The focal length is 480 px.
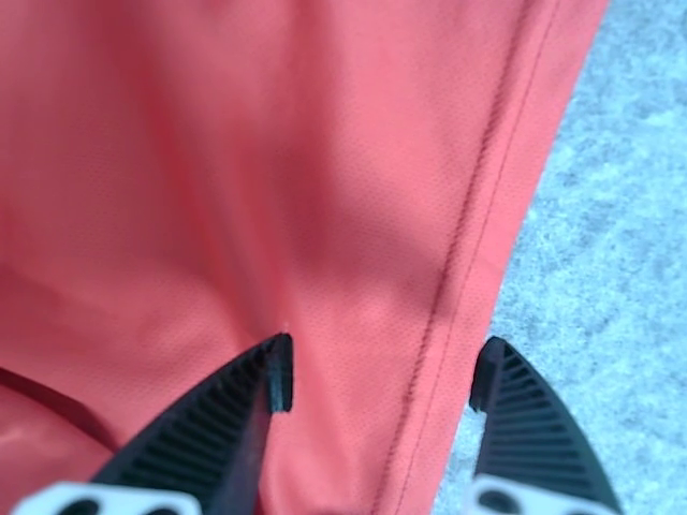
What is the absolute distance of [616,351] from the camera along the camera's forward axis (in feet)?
0.475

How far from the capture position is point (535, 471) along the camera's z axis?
0.082 meters

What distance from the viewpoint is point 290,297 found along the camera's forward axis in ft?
0.462

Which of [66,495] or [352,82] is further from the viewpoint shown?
[352,82]

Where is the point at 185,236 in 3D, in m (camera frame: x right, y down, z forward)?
(-0.048, -0.006, 0.140)

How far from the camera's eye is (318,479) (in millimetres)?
149

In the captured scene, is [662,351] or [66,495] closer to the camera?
[66,495]

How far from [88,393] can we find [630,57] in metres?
0.182

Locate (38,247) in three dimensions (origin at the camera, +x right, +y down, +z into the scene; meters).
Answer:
(-0.089, -0.003, 0.139)

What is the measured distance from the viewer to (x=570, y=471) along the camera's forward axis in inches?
3.17

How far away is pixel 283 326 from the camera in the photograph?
0.465 ft

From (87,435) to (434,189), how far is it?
0.126m

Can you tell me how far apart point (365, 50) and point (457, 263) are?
65mm

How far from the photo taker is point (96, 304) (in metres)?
0.141

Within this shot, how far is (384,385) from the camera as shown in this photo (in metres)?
0.145

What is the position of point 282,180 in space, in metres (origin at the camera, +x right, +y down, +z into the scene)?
(-0.019, -0.022, 0.138)

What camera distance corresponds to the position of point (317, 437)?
0.486 ft

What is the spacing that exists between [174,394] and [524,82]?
134 millimetres

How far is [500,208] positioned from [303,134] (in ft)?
0.196
